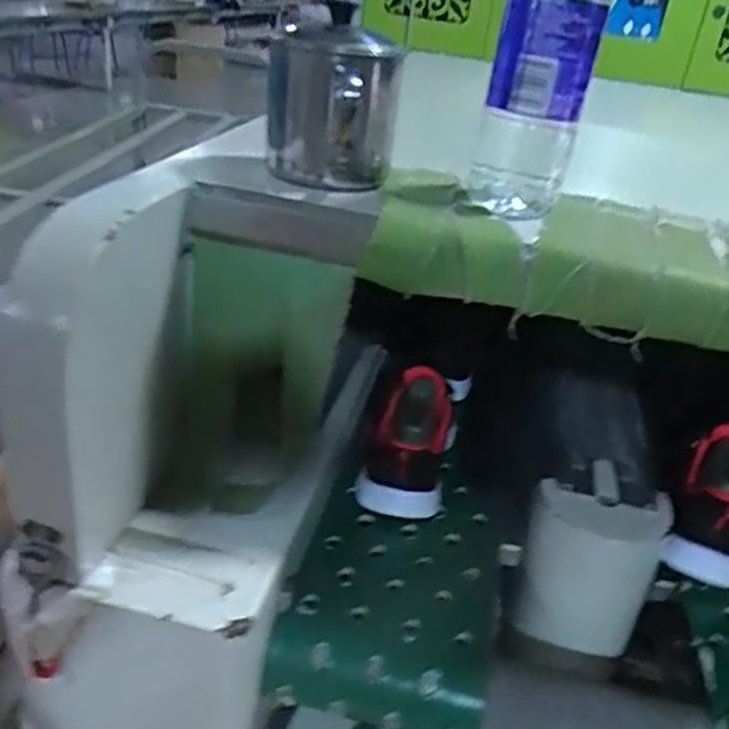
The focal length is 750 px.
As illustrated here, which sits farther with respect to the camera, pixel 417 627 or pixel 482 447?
pixel 482 447

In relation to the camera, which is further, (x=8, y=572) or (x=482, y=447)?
(x=482, y=447)

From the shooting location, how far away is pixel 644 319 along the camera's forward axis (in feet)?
1.425

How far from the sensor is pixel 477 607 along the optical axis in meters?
0.530

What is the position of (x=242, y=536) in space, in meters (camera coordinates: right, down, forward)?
(-0.078, 0.110, 0.480)

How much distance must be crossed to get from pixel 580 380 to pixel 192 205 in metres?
0.416

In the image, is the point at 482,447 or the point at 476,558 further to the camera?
the point at 482,447

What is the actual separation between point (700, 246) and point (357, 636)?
1.106 ft

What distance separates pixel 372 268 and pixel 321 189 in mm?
75

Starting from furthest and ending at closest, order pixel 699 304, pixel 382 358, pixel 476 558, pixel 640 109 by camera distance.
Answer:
pixel 640 109
pixel 382 358
pixel 476 558
pixel 699 304

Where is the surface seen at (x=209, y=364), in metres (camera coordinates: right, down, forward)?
(-0.101, 0.000, 0.491)

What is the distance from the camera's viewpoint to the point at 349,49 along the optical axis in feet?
1.558

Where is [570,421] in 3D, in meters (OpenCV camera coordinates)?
(0.179, 0.050, 0.656)

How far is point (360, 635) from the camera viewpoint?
0.496 m

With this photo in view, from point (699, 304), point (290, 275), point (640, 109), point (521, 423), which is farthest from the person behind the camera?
point (640, 109)

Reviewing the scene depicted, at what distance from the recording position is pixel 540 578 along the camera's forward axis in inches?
22.58

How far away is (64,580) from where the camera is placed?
1.405ft

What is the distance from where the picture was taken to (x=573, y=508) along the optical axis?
558 mm

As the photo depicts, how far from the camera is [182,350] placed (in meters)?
0.486

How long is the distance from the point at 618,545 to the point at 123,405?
36.4 centimetres

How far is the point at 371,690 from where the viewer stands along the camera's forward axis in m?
0.474

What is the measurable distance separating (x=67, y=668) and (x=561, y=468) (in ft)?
1.255

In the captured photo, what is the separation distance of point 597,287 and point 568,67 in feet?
0.455
